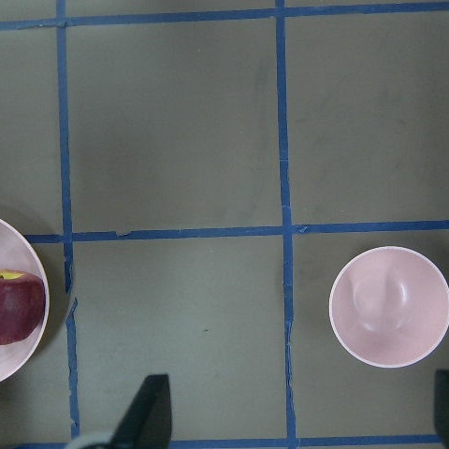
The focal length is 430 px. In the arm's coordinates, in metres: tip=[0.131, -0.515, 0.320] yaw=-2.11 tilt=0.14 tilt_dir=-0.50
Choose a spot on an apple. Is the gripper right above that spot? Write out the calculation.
Apple: pixel (5, 298)
Where the gripper would land: (283, 289)
Error right in the image ≈ -0.264 m
Error up in the image ≈ 0.005 m, after correcting for the viewing angle (in raw pixels, the point is below the landing spot)
Image right, in the arm's axes = (cos(yaw), sin(yaw)) = (cos(-2.11), sin(-2.11)) = (-0.513, -0.858)
Image up, in the arm's axes = (-sin(yaw), cos(yaw)) = (0.858, -0.513)
Move = error right × image right + error up × image up = -0.264 × (-0.513, -0.858) + 0.005 × (0.858, -0.513) = (0.140, 0.224) m
Goal = tip + move = (0.131, -0.515) + (0.140, 0.224) = (0.271, -0.291) m
Distance to move = √(0.140² + 0.224²) = 0.264 m
Lined up (within 0.02 m)? 0.264 ≥ 0.02, so no
